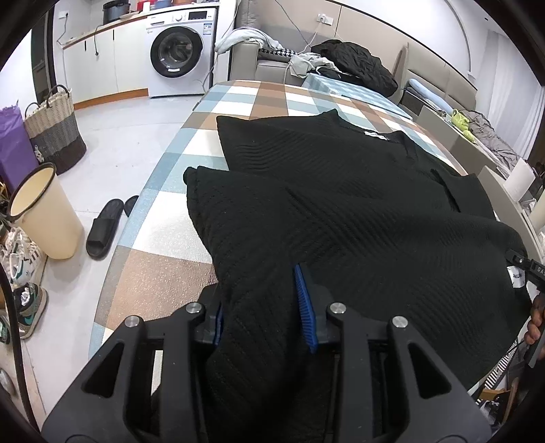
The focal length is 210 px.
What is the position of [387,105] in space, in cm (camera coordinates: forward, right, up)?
(111.1, 82.2, 75.1)

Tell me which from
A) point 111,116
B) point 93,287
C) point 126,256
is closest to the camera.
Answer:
point 126,256

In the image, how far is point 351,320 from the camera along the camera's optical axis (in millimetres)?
68

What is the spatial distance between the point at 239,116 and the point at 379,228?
314 mm

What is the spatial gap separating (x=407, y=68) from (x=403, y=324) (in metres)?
3.653

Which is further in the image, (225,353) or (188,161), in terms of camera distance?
(188,161)

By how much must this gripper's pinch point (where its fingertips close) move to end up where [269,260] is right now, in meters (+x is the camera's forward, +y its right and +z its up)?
(-0.009, 0.002, 0.009)

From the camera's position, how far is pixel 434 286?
0.489 ft

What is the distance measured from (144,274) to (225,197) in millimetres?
93

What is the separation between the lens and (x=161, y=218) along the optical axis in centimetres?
18.7

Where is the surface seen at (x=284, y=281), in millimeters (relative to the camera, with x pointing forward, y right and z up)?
(114, 10, -36)

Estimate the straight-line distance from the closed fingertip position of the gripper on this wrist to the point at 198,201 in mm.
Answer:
70

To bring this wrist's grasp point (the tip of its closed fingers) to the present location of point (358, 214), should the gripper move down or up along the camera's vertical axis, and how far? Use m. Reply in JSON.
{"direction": "up", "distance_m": 0.037}

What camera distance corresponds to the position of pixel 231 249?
0.123m

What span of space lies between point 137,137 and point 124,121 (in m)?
0.495

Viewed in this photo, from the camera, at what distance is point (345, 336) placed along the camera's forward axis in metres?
0.060

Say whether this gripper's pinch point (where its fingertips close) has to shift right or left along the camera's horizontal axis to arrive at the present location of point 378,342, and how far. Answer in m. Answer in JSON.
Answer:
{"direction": "right", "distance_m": 0.043}

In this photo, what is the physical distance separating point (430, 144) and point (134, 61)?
2.925 m

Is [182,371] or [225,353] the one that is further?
[225,353]

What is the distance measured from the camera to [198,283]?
152 millimetres

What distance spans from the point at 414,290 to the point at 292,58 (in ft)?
6.323

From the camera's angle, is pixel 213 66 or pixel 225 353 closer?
pixel 225 353

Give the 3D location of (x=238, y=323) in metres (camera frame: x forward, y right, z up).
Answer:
(0.086, -0.012, -0.048)

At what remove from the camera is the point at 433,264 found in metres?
0.170

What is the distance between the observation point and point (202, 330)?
70 millimetres

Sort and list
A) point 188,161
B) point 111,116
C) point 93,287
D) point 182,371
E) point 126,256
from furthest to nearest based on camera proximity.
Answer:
point 111,116 > point 93,287 > point 188,161 > point 126,256 > point 182,371

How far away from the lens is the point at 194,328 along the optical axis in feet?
0.227
